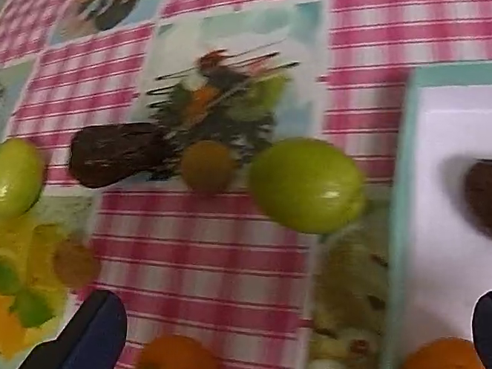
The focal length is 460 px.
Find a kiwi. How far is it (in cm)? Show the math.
Pixel: (210, 166)
Edge pixels: (180, 160), (236, 174)
Size in pixels = √((236 − 180)² + (174 − 160)²) = 58 px
Real size ≈ 2.8 cm
Depth = focal length × real size ÷ size in pixels = 460 × 2.8 ÷ 58 = 22.2 cm
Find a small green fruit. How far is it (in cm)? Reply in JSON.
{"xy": [15, 177], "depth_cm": 23.6}
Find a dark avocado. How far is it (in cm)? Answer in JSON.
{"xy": [113, 153], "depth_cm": 22.4}
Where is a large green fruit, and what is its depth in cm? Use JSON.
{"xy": [308, 185], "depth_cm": 17.5}
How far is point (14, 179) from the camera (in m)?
0.24
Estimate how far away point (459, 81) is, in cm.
19.2
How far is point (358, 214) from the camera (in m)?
0.20
